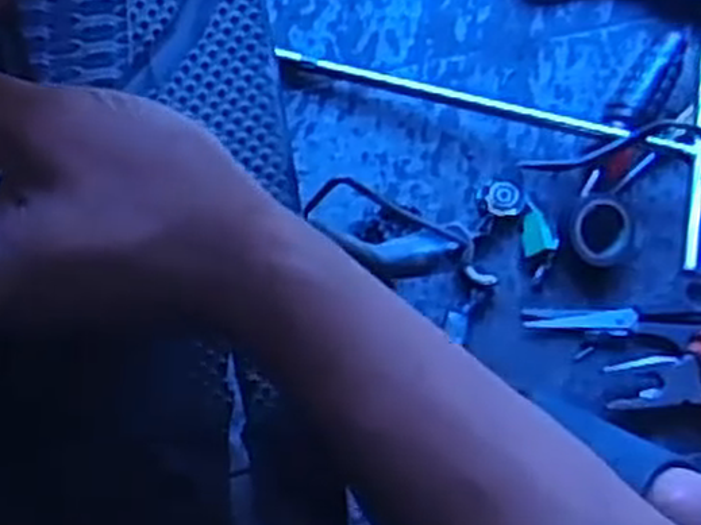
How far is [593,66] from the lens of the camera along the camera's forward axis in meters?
0.74

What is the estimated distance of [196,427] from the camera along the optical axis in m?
0.35

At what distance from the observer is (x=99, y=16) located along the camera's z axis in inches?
13.96

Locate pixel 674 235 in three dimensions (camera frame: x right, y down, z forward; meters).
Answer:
(0.212, -0.016, 0.708)

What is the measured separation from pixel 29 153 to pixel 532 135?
0.50m

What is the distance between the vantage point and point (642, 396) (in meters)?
0.67

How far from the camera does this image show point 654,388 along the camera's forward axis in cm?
67.1

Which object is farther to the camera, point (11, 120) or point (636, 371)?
point (636, 371)

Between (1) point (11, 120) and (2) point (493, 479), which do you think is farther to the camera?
(2) point (493, 479)

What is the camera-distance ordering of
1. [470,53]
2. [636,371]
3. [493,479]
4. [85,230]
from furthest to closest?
[470,53] > [636,371] > [493,479] > [85,230]

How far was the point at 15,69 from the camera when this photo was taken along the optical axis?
342 millimetres

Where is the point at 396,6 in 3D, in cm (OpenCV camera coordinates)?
(3.0, -17.8, 74.0)

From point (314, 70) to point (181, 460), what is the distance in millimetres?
421

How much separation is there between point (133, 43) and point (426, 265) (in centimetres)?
29.9

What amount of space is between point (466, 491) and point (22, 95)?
0.17 meters

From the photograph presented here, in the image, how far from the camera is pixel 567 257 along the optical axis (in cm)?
70.2

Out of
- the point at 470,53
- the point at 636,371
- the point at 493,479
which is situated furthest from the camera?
the point at 470,53

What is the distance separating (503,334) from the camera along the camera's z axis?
27.16 inches

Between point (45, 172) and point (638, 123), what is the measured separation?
1.722ft

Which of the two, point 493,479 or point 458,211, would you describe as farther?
point 458,211

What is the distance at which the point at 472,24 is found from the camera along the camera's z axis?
0.74 m

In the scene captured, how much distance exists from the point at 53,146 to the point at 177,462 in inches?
4.88

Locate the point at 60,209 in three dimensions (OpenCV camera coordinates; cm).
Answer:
(-7.8, -1.4, 26.8)
